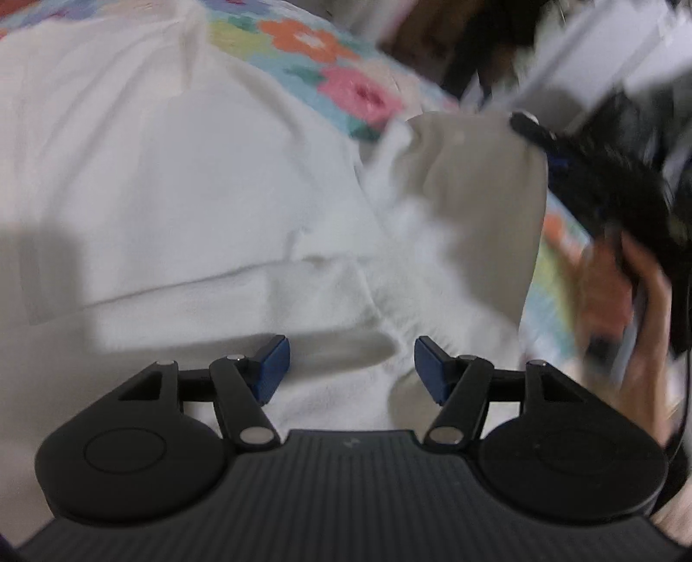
### Which has the larger depth value, the white fleece garment at pixel (181,182) or pixel (549,394)?
The white fleece garment at pixel (181,182)

### Please report the distance between the lens and pixel (146,160). [cm]
~17.2 cm

### Camera-to-flowered bedspread at pixel (337,65) range (cm)?
~41.7 cm

